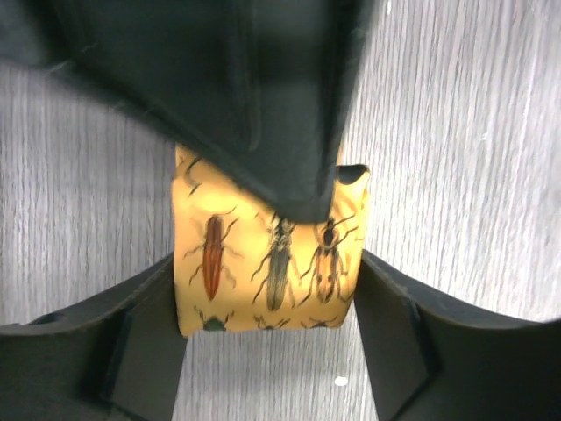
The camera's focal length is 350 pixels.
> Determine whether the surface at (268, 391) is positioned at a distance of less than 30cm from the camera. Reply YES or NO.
YES
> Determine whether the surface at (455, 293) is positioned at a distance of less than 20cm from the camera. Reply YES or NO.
YES
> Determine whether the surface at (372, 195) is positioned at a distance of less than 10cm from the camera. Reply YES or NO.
NO
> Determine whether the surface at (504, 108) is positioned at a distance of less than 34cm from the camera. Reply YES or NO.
YES
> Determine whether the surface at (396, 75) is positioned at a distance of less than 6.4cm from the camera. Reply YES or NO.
NO
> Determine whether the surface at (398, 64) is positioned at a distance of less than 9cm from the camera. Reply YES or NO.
NO
